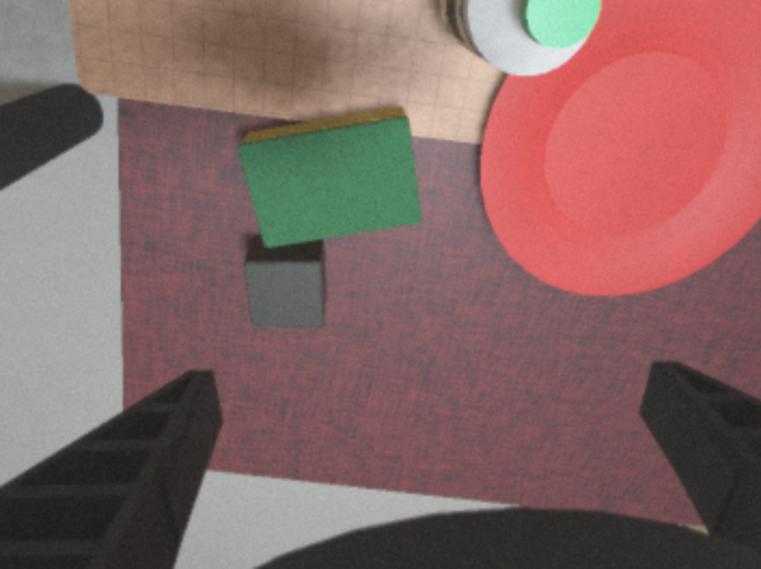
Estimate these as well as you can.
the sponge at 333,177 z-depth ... 15 inches
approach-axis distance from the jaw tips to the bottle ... 7 inches
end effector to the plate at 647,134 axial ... 12 inches
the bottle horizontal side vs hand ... right
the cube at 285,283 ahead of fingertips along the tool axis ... 10 inches
